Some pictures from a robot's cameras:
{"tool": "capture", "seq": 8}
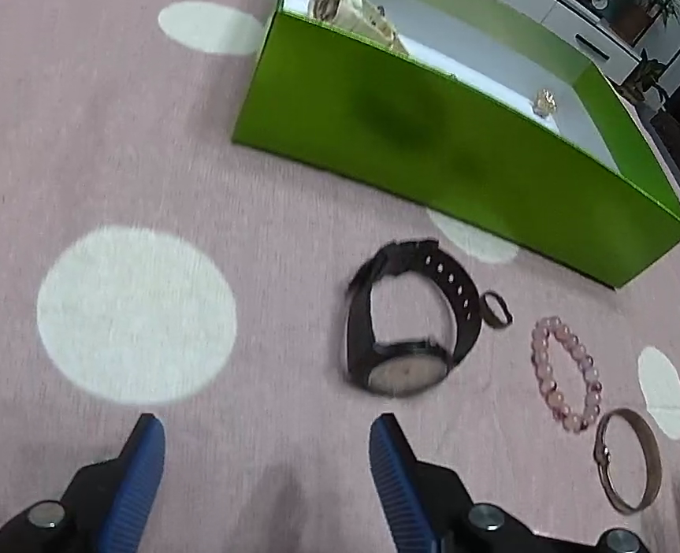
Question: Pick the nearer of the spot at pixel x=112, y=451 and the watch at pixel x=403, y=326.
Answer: spot at pixel x=112, y=451

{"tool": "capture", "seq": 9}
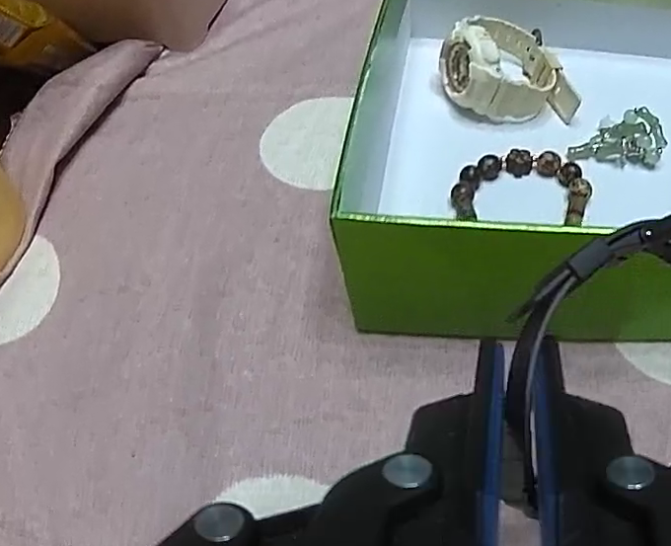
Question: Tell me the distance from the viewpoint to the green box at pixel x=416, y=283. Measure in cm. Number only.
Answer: 21.0

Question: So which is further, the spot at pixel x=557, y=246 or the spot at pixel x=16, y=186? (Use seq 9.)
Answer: spot at pixel x=16, y=186

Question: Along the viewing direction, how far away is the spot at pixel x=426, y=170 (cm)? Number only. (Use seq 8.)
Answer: 23.1

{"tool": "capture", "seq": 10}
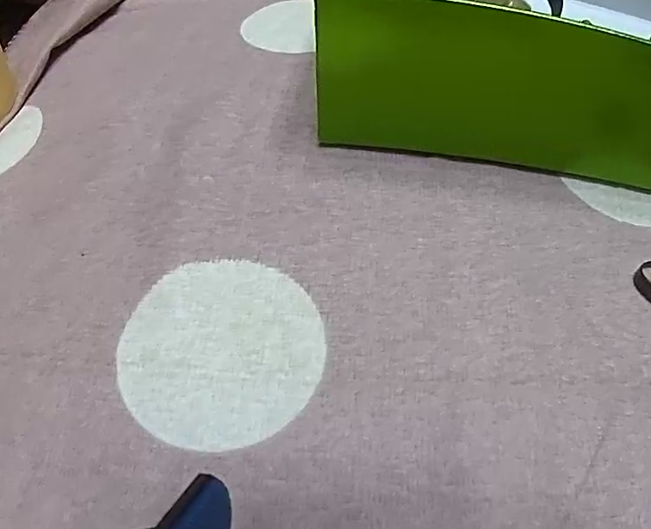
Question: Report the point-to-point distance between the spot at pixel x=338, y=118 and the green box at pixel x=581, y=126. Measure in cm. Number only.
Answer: 9.7

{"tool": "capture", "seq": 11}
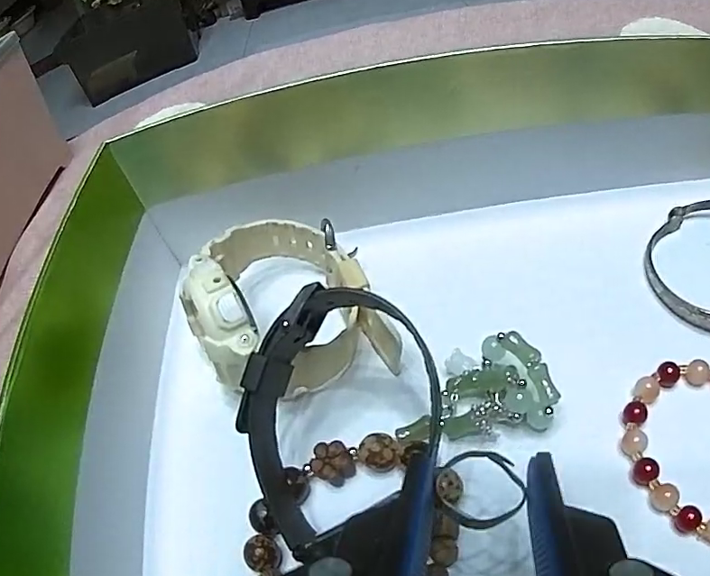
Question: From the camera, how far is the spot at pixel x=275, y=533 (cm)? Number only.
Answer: 15.4

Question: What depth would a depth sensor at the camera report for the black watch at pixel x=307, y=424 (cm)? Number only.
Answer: 17.9

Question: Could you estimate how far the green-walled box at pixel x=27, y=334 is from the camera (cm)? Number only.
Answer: 13.8

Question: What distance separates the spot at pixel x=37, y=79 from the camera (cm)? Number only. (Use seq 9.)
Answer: 37.4

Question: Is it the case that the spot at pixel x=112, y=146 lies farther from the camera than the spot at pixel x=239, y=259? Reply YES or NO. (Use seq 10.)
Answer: YES

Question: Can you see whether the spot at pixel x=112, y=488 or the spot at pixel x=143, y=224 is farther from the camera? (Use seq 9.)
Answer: spot at pixel x=143, y=224

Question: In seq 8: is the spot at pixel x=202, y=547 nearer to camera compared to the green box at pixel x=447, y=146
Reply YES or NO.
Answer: YES

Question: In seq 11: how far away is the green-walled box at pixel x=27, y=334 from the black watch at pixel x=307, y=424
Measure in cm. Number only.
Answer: 9.4

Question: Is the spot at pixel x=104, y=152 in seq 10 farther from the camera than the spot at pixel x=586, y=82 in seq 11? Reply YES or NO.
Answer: YES

